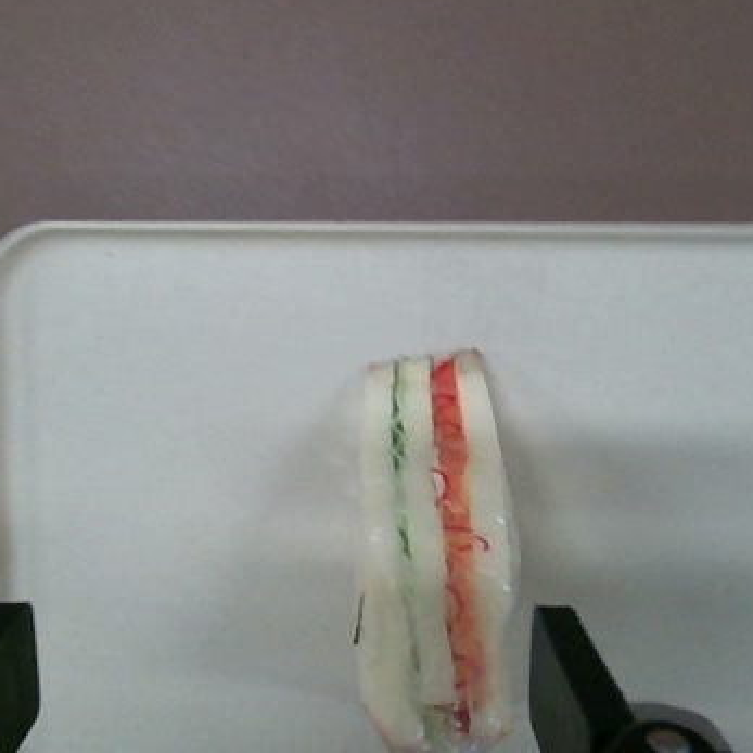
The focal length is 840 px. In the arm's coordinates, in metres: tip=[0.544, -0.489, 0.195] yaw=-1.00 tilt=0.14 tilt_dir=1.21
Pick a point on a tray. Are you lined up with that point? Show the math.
Tray: at (152, 467)
Spot straight below the gripper: (359, 449)
Offset right in the picture ≈ -0.089 m
Offset up in the picture ≈ -0.008 m
Picture right, in the arm's axes = (cos(yaw), sin(yaw)) = (cos(-1.00), sin(-1.00)) = (0.540, -0.841)
Picture up, in the arm's axes = (-sin(yaw), cos(yaw)) = (0.841, 0.540)
Move = offset right × picture right + offset up × picture up = -0.089 × (0.540, -0.841) + (-0.008) × (0.841, 0.540) = (-0.055, 0.071) m
New position = tip + move = (0.544, -0.489) + (-0.055, 0.071) = (0.489, -0.418) m
Distance to move = √((-0.055)² + 0.071²) = 0.090 m
Lined up (within 0.02 m)? 0.090 ≥ 0.02, so no
